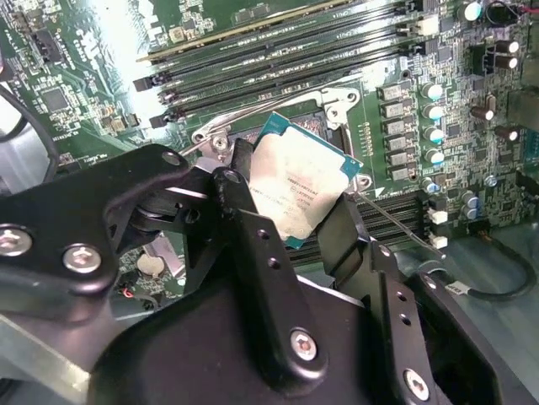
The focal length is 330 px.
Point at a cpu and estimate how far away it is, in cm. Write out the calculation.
Pixel: (299, 190)
Opposite edges: (252, 159), (331, 208)
Apparent size = √((331 − 252)² + (208 − 159)²) = 93 px
True size ≈ 4.2 cm
Depth = focal length × true size / apparent size = 330 × 4.2 / 93 = 14.9 cm
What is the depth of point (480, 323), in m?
0.19
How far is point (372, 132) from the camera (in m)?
0.21
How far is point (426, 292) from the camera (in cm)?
10.7
